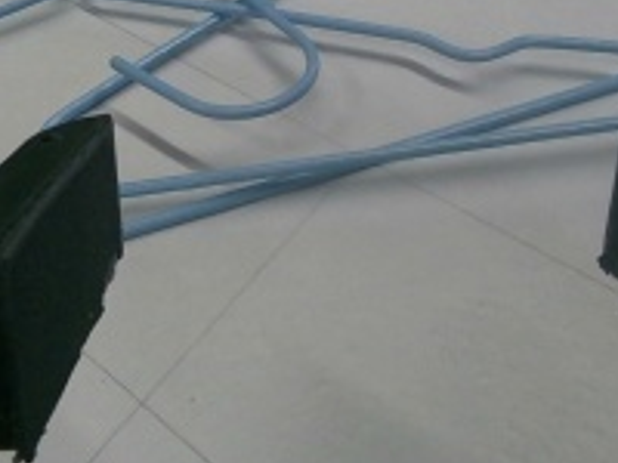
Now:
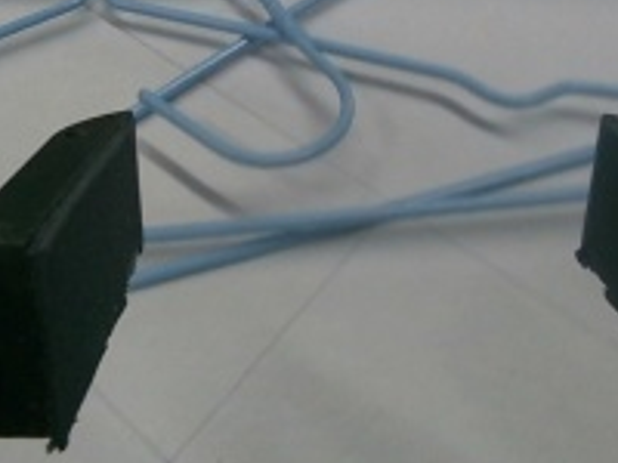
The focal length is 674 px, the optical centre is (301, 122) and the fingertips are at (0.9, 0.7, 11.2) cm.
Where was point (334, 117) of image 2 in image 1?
[299, 77]
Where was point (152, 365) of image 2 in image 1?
[127, 313]
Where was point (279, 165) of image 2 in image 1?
[246, 117]
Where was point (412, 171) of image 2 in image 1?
[379, 127]
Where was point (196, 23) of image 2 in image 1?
[168, 4]
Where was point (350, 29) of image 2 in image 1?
[318, 3]
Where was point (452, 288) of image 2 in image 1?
[422, 229]
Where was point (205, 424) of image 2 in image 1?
[178, 364]
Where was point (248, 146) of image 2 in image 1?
[219, 105]
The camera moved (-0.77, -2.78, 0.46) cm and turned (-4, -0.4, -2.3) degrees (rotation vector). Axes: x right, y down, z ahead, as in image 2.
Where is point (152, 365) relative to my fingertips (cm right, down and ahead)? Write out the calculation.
Same point in image 1: (127, 313)
Lens distortion: small
Corrected for the turn = (127, 313) rotated by (4, 0.4, 2.3) degrees = (128, 256)
Parallax in y = 256 - 365 = -109 px
Pixels from centre = 256 - 122 = 134 px
Depth = (focal length · move down - pixels from centre · move ahead) / parallax = (674 · (-2.78) - 134 · 0.46) / (-109) = (-1873.72 - 61.64) / (-109) = -1935.36 / (-109) = 17.8 cm
Right of the camera = (x - centre x) · depth / focal length = (152 - 301) · 17.8 / 674 = -3.9 cm
Down from the camera = (y - centre y) · depth / focal length = (365 - 122) · 17.8 / 674 = 6.4 cm
From the fingertips = (right, down, depth) - fingertips = (-3.9, 6.4, 17.8) - (0.9, 0.7, 11.2) = (-4.8, 5.7, 6.6) cm
Between the fingers? no
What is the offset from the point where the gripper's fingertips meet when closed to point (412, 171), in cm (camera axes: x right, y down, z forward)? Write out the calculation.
Same point in image 1: (379, 127)
Lens distortion: small
Corrected for the turn = (379, 127) rotated by (4, 0.4, 2.3) degrees = (385, 83)
Parallax in y = 83 - 171 = -88 px
Pixels from centre = 83 - 122 = -39 px
Depth = (focal length · move down - pixels from centre · move ahead) / parallax = (674 · (-2.78) - (-39) · 0.46) / (-88) = (-1873.72 - (-17.94)) / (-88) = -1855.78 / (-88) = 21.1 cm
Right of the camera = (x - centre x) · depth / focal length = (412 - 301) · 21.1 / 674 = 3.5 cm
Down from the camera = (y - centre y) · depth / focal length = (171 - 122) · 21.1 / 674 = 1.5 cm
From the fingertips = (right, down, depth) - fingertips = (3.5, 1.5, 21.1) - (0.9, 0.7, 11.2) = (2.6, 0.8, 9.9) cm
Between the fingers? no
